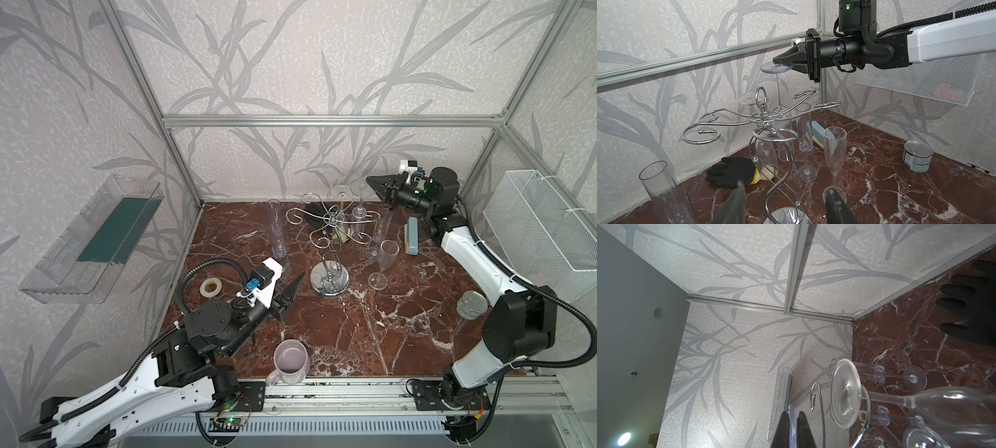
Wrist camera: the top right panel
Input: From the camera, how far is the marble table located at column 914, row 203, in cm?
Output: 47.1 cm
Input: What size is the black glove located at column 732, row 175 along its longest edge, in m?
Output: 0.180 m
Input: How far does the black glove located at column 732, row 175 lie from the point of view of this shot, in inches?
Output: 23.2 in
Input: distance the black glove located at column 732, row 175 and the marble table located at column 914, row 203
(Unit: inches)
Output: 21.2 in
